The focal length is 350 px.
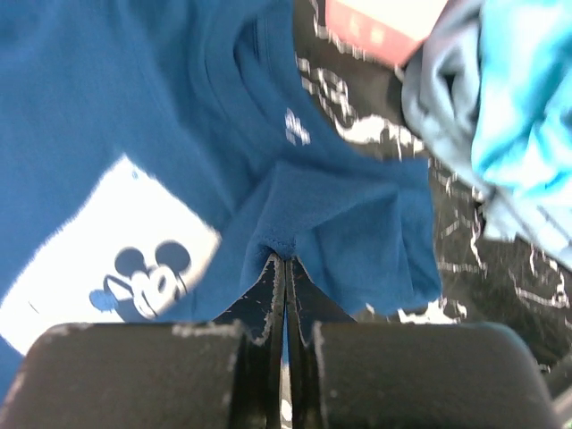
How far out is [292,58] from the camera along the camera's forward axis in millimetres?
237

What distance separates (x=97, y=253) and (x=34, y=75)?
0.426 ft

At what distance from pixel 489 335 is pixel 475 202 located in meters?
0.248

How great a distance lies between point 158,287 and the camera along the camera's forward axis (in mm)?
266

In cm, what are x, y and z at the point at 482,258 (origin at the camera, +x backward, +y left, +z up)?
(-25.7, -14.3, -3.0)

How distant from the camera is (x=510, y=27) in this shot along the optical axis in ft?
0.573

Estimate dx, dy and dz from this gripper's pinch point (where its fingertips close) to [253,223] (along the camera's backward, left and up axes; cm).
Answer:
(-8.4, 2.2, 1.6)

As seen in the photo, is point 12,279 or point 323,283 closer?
point 323,283

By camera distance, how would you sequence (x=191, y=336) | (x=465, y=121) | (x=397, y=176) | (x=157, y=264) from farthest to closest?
(x=157, y=264), (x=397, y=176), (x=465, y=121), (x=191, y=336)

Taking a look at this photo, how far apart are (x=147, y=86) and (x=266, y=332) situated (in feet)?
0.721

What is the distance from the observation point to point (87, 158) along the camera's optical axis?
0.250m

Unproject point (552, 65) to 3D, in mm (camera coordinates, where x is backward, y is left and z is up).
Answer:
(-175, -133, 77)

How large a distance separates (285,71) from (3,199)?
22.7cm

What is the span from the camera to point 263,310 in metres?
0.087

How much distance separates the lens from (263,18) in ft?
0.749

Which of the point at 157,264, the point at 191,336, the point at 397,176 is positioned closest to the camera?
the point at 191,336

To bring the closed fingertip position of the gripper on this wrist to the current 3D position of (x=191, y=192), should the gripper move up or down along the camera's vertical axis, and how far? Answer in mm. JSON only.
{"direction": "up", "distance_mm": 38}

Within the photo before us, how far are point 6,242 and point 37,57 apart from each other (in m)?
0.139

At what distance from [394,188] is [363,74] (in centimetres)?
8.2

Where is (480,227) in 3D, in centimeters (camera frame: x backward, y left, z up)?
(-25.4, -13.9, -0.7)

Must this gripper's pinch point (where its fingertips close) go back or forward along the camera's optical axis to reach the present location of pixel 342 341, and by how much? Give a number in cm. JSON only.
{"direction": "back", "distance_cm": 11.6}

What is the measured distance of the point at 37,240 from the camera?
0.265 meters

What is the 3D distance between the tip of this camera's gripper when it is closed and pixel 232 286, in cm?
10.0

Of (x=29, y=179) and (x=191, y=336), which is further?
(x=29, y=179)

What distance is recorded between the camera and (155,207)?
25.8cm

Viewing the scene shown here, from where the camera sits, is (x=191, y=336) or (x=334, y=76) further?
(x=334, y=76)

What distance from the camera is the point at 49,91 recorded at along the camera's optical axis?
0.777 feet
